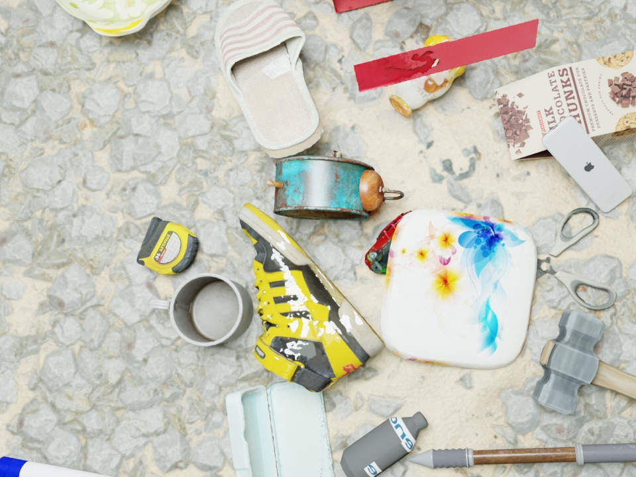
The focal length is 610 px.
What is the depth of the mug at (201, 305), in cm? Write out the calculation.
Edge pixels: (176, 331), (245, 288)
Real size ~ 9.8 cm
Apparent size = sqrt((245 - 176)**2 + (331 - 288)**2) = 81 px
Distance = focal length * real size / apparent size = 610 * 9.8 / 81 = 73.8 cm
